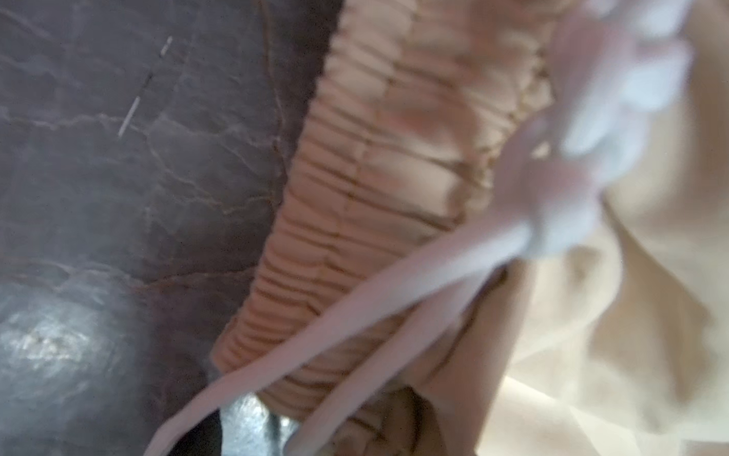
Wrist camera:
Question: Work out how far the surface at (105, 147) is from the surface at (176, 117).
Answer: 1.8 centimetres.

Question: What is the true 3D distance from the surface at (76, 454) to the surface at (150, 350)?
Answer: 3.1 centimetres.

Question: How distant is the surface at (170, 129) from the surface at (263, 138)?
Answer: 2.3 centimetres.

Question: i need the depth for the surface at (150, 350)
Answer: 8.5 centimetres.

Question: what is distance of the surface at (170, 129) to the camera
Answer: 8.0 centimetres.

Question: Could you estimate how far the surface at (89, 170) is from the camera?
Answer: 7.3 centimetres.

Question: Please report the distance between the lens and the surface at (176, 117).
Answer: 8.0 centimetres.

